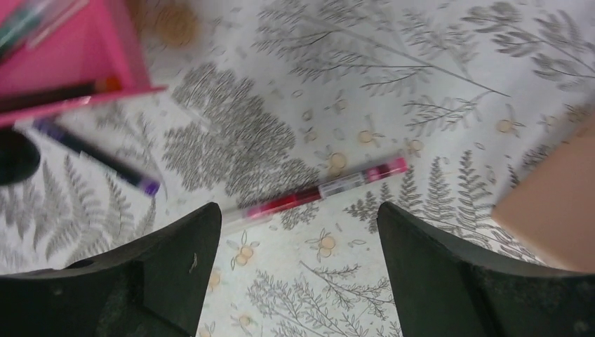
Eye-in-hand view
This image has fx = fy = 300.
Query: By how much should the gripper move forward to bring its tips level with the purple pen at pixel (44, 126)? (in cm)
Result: 8.4 centimetres.
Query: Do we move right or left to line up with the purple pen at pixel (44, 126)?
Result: Left.
